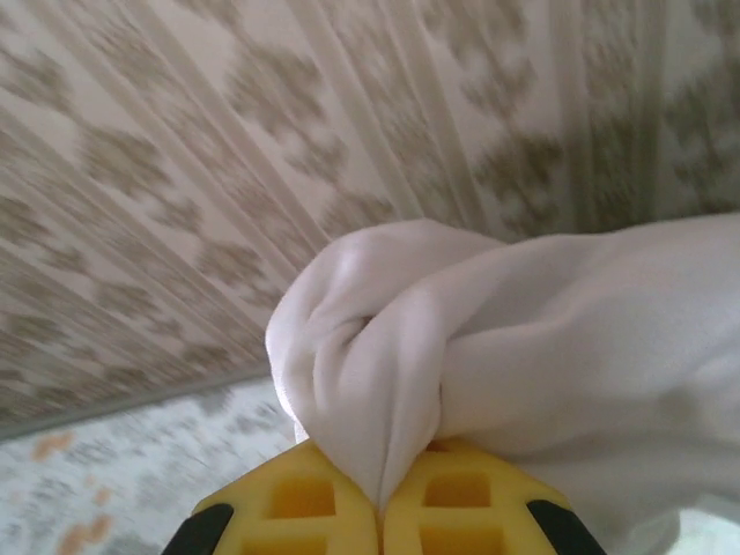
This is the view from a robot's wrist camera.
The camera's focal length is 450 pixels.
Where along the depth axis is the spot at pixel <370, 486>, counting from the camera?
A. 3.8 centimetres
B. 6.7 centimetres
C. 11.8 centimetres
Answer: B
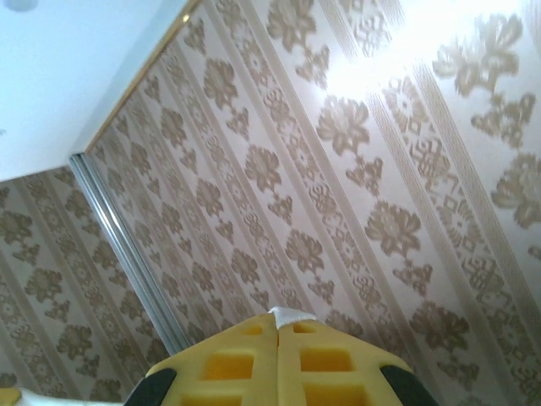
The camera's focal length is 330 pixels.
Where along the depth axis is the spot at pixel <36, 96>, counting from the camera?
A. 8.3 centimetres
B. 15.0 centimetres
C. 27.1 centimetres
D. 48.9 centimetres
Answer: D
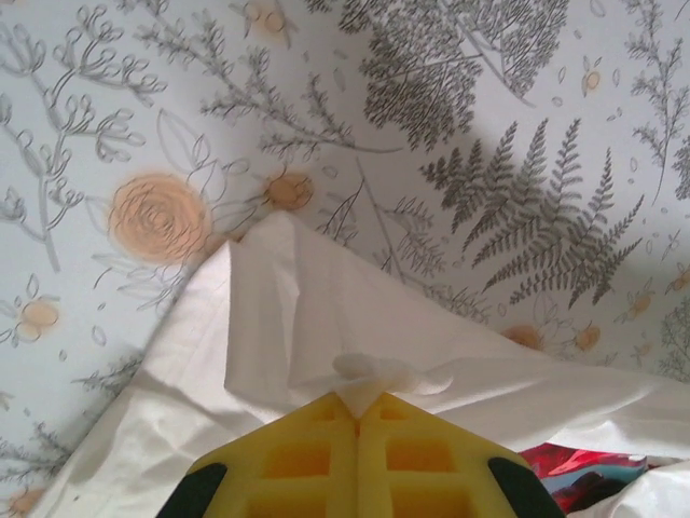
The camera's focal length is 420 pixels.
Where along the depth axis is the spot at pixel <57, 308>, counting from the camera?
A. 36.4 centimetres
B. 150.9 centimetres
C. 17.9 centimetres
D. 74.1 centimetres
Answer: C
